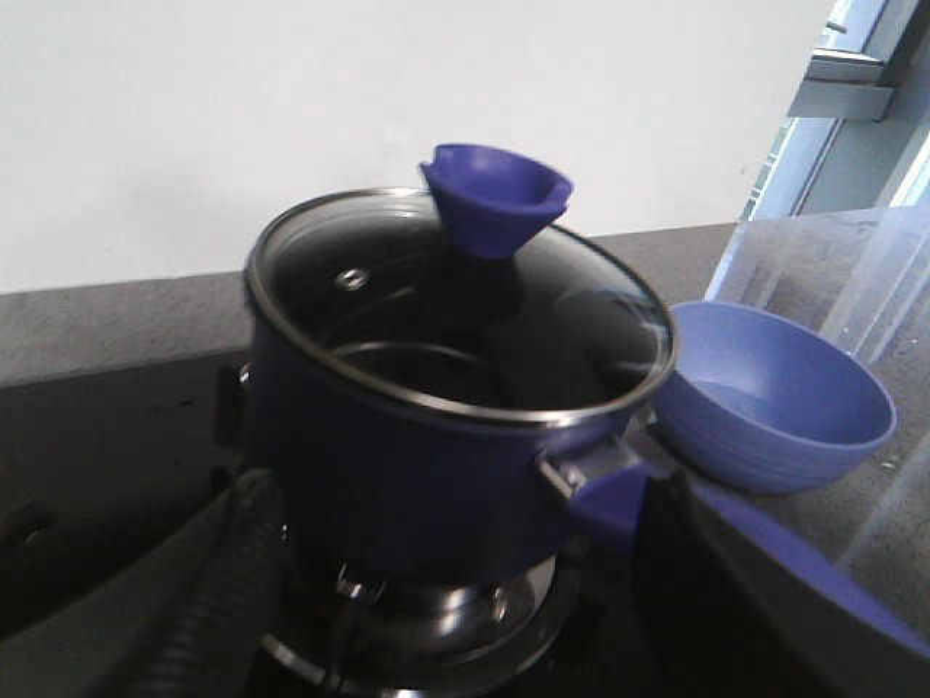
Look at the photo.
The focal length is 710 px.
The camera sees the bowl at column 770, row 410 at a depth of 49.8 centimetres.
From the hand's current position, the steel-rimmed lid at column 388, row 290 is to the left.
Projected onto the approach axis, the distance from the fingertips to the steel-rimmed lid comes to 15.7 centimetres.
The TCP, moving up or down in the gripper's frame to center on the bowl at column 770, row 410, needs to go 16.1 centimetres down.
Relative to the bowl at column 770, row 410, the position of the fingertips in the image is lower.
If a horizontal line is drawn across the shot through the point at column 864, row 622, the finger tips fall above it.
